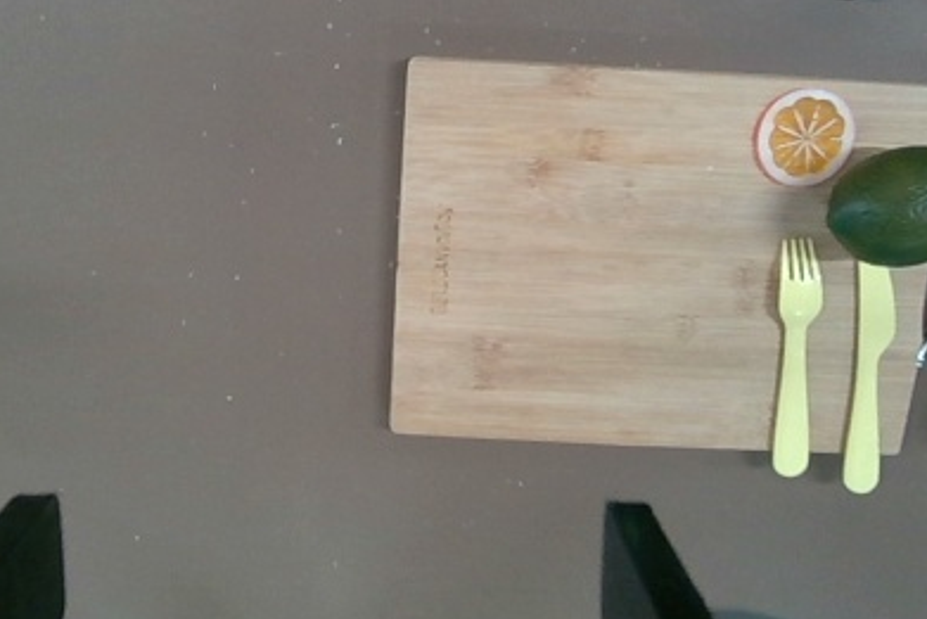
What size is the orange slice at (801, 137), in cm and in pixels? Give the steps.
Real span ≈ 5.8 cm
Edge pixels: (755, 137), (854, 137)
Apparent span = 854 − 755 = 99 px
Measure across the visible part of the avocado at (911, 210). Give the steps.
Real span ≈ 6.3 cm
Edge pixels: (911, 148), (911, 264)
Apparent span = 264 − 148 = 116 px
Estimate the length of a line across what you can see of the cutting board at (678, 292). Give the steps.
Real span ≈ 23.6 cm
Edge pixels: (671, 444), (689, 72)
Apparent span = √((689 − 671)² + (444 − 72)²) = 372 px
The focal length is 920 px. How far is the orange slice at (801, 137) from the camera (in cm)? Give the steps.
Depth = focal length × real span / apparent span = 920 × 5.8 / 99 = 53.9 cm
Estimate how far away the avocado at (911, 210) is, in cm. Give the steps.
Depth = focal length × real span / apparent span = 920 × 6.3 / 116 = 50.0 cm
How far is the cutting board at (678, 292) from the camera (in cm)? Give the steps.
Depth = focal length × real span / apparent span = 920 × 23.6 / 372 = 58.4 cm
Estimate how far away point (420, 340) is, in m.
0.568
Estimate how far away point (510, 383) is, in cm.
57.4
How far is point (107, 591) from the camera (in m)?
0.632
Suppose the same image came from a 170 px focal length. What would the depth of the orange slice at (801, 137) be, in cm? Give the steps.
Depth = focal length × real span / apparent span = 170 × 5.8 / 99 = 10.0 cm
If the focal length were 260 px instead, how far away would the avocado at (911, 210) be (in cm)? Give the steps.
Depth = focal length × real span / apparent span = 260 × 6.3 / 116 = 14.1 cm
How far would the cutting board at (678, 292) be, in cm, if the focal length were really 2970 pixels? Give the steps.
Depth = focal length × real span / apparent span = 2970 × 23.6 / 372 = 188.4 cm
